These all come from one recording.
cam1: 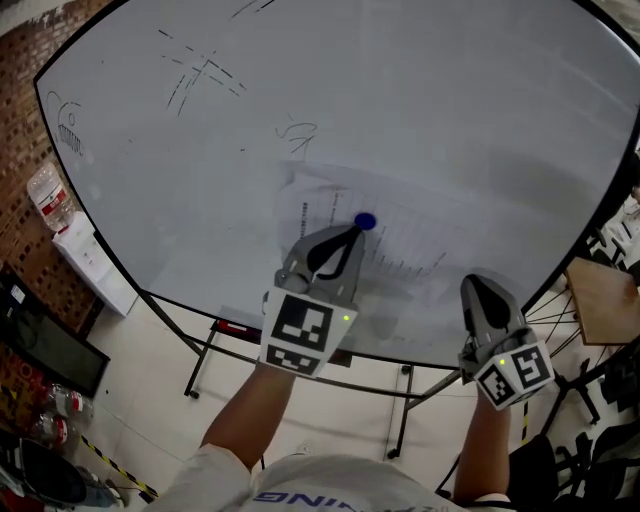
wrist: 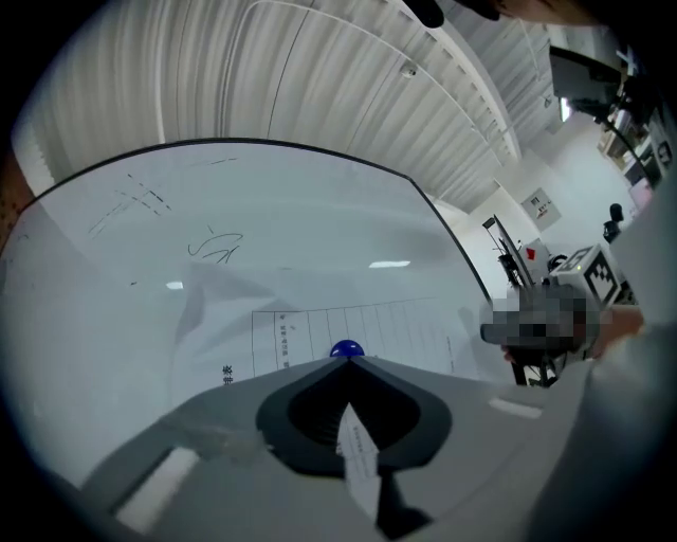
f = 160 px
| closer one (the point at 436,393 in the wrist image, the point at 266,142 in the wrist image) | point at 436,393 in the wrist image |
